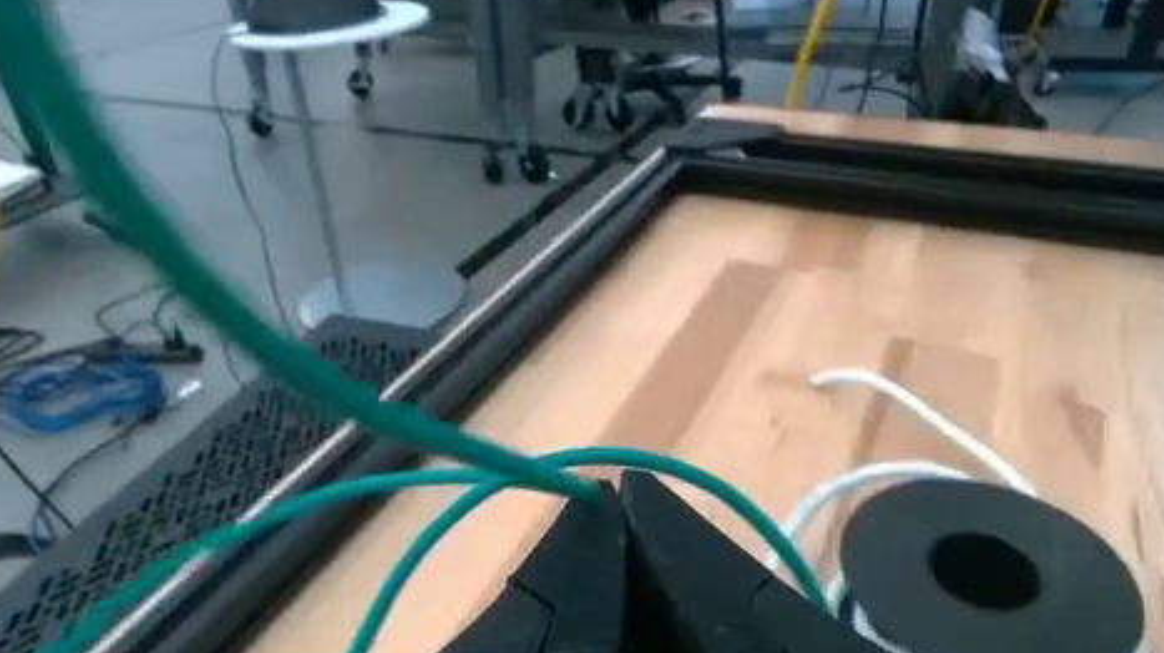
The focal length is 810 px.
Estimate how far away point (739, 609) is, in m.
0.07
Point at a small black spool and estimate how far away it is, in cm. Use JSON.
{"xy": [990, 584], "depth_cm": 20.4}
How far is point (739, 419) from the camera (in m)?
0.30
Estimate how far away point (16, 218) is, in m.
2.22
